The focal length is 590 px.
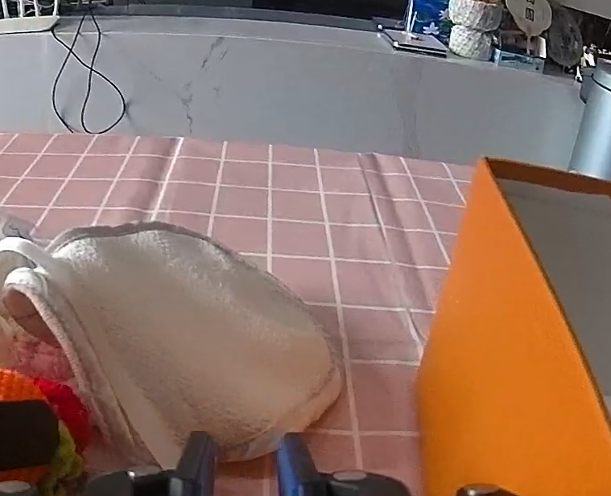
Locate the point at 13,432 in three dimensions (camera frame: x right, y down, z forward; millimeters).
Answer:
(-73, 46, 135)

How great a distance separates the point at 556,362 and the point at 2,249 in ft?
0.657

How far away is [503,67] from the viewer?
4.918 ft

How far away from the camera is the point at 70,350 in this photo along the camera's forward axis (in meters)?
0.199

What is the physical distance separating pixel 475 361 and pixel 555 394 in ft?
0.212

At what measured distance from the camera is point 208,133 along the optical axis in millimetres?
1550

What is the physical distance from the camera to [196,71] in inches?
57.60

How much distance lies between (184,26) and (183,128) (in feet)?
0.905

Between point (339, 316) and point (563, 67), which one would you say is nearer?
point (339, 316)

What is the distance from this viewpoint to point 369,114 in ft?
5.039

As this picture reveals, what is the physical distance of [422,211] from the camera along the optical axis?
1.478 feet

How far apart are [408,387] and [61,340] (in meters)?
0.165

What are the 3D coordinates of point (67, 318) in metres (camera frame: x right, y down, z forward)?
(-0.084, 0.024, 0.201)

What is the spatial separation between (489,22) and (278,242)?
1361 mm

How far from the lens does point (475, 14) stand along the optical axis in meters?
1.483

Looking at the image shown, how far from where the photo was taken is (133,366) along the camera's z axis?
8.36 inches

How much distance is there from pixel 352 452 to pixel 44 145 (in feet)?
1.305

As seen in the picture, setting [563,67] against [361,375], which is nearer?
[361,375]

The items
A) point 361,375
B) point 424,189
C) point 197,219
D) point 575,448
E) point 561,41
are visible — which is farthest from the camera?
point 561,41

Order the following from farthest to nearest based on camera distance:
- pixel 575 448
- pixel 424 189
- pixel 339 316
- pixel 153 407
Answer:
pixel 424 189
pixel 339 316
pixel 153 407
pixel 575 448

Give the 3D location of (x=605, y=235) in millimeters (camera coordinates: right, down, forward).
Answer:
(132, -8, 241)

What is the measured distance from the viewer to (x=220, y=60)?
145.5cm

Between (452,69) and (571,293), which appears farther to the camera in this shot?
(452,69)
